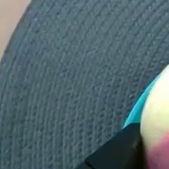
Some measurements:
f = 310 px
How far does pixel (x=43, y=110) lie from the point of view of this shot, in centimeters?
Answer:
18.2 centimeters
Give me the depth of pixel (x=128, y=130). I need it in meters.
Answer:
0.098 meters
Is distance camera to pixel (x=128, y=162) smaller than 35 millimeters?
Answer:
no
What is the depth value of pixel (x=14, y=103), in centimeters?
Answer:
18.4 centimeters
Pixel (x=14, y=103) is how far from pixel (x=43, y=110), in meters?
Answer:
0.016 meters
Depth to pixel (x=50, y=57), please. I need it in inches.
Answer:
7.4 inches
